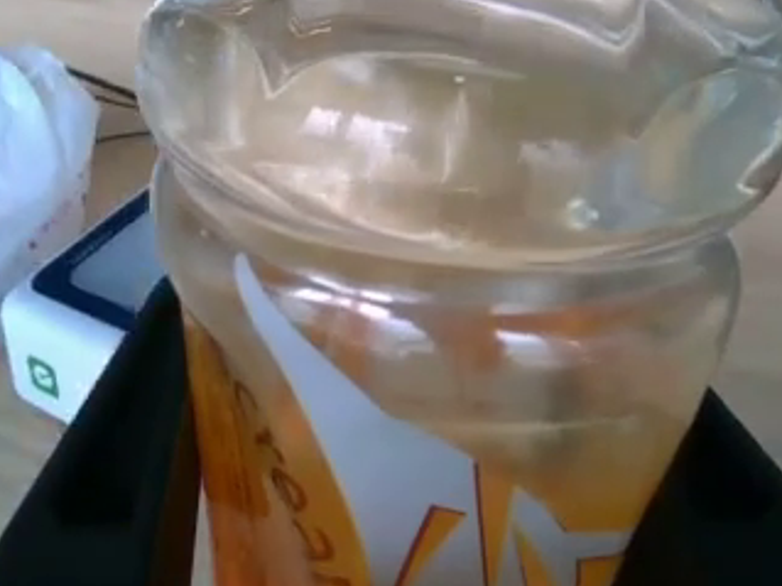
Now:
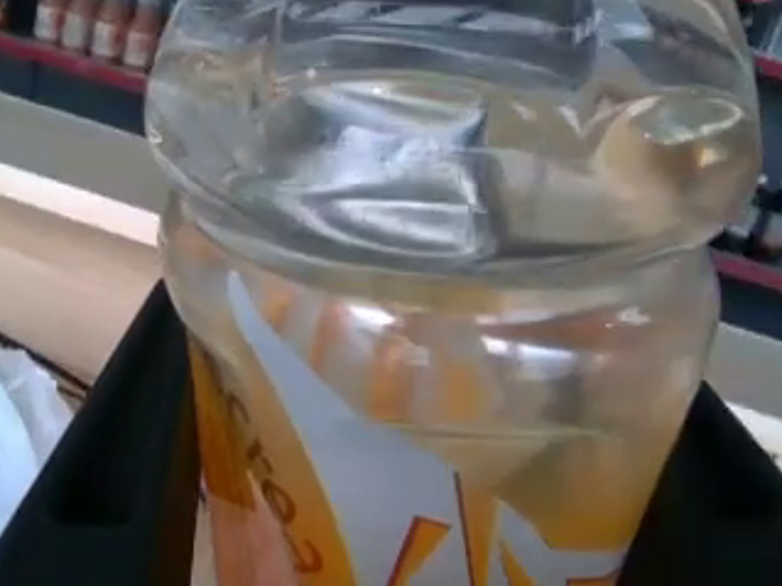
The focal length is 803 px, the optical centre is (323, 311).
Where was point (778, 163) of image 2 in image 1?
out of view
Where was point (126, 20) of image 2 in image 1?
out of view
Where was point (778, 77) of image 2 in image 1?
out of view
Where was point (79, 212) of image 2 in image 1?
out of view
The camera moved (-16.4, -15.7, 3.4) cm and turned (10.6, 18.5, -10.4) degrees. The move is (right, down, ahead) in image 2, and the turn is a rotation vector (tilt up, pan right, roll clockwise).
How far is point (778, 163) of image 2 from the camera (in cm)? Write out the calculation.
In image 1: out of view, so can't triangulate
Depth: about 178.9 cm
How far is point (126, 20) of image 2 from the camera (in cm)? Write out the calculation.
In image 1: out of view, so can't triangulate
Depth: about 176.1 cm
